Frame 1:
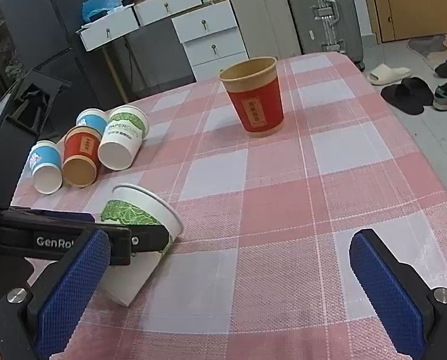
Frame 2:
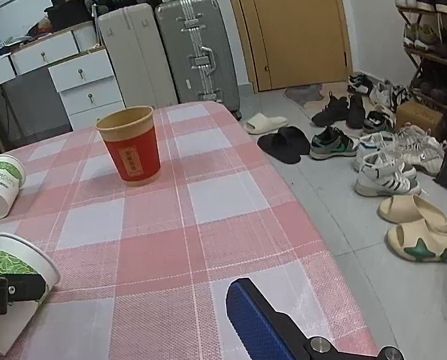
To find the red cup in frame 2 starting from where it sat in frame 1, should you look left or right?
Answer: Left
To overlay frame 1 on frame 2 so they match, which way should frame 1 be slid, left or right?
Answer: Left
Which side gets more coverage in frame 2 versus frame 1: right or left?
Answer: Right
